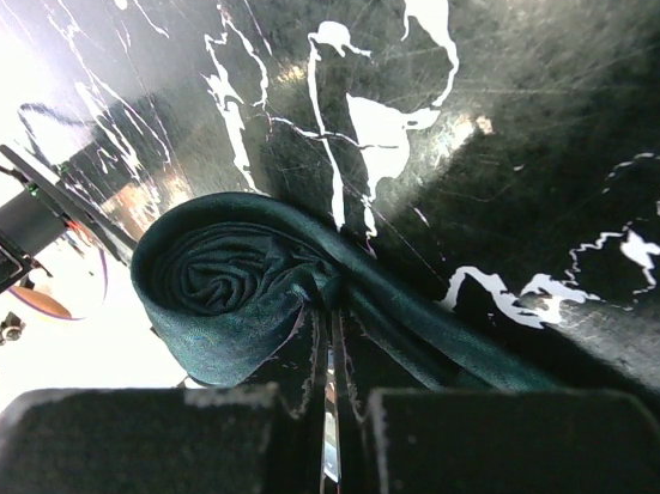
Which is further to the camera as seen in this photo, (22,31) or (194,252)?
(22,31)

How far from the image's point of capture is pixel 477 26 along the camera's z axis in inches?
2.29

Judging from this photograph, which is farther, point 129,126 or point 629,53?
point 129,126

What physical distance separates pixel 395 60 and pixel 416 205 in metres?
0.031

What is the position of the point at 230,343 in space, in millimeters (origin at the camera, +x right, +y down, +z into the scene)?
(-28, 27, 132)

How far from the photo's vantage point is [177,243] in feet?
0.480

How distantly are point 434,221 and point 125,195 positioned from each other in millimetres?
242

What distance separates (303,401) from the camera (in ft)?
0.235

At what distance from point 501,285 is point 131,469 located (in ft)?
0.257

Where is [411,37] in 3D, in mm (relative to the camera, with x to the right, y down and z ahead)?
(12, -30, 66)

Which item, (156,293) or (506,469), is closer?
(506,469)

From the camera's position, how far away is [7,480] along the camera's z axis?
31 mm

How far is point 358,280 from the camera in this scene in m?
0.124

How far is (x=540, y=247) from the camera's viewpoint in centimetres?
7.8

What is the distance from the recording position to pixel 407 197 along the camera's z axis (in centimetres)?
9.4

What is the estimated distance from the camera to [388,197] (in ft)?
0.322

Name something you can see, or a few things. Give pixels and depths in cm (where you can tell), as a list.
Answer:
- teal tie (230, 279)
- table (524, 97): 6.1 cm

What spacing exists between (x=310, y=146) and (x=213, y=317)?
0.058 m
